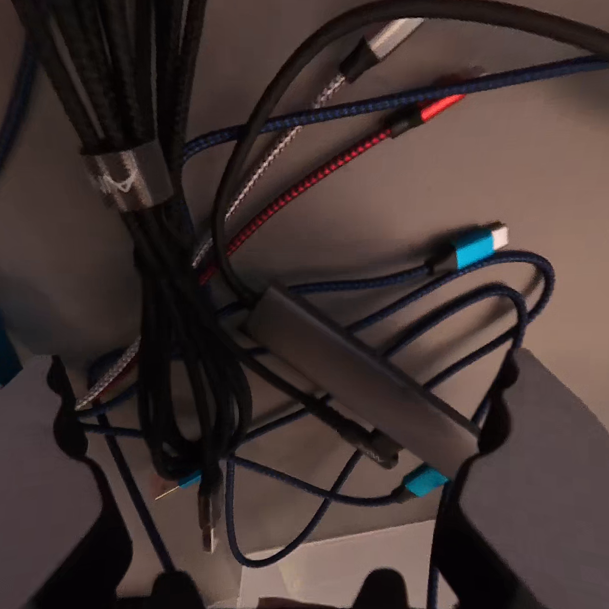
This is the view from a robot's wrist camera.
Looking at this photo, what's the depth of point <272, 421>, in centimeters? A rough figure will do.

17 cm

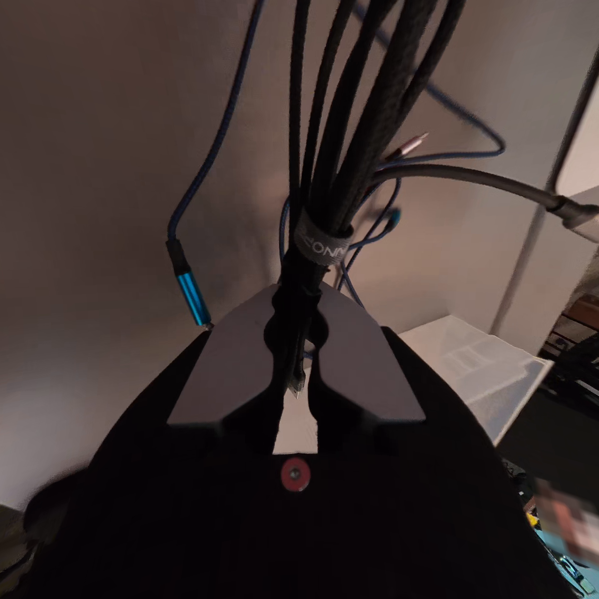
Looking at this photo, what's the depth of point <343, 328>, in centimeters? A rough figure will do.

9 cm

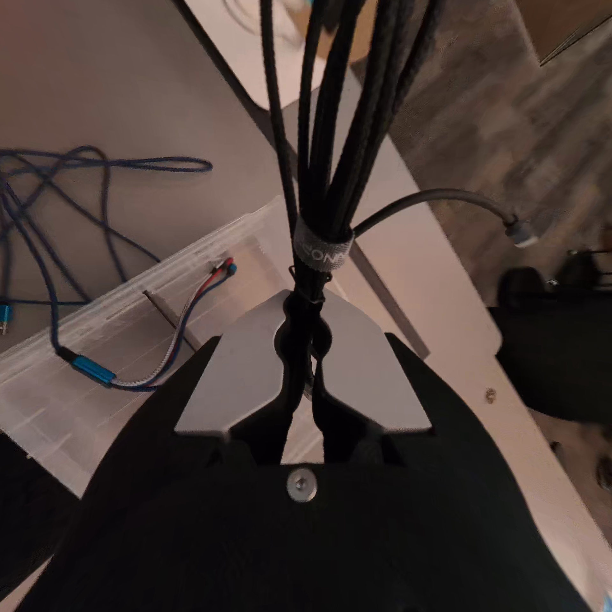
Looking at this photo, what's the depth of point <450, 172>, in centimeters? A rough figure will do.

143 cm

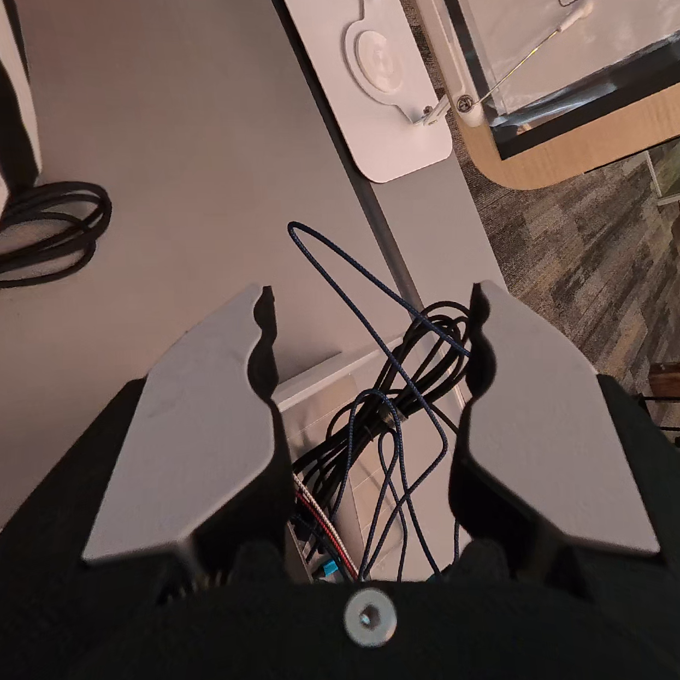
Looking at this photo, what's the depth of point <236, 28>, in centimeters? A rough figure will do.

35 cm

